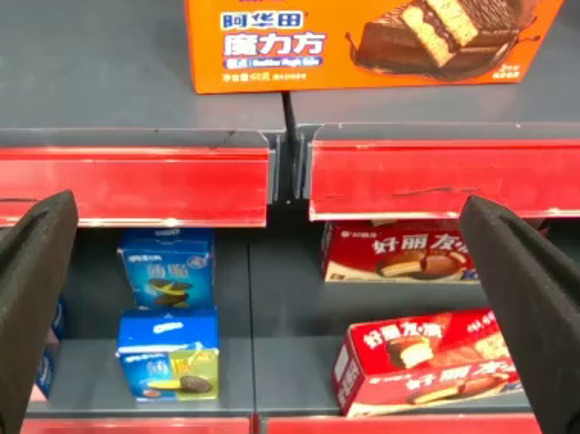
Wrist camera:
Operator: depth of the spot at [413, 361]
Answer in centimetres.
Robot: Roughly 50.3 centimetres from the viewpoint.
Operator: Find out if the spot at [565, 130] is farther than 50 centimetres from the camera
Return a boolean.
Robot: False
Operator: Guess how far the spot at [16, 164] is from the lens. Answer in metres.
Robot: 0.225 metres from the camera.
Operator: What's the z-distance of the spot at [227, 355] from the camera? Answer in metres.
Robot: Its depth is about 0.598 metres.
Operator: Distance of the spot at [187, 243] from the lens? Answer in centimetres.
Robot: It's about 54.6 centimetres away.
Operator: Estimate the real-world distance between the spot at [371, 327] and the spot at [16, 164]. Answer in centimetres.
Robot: Approximately 38.8 centimetres.
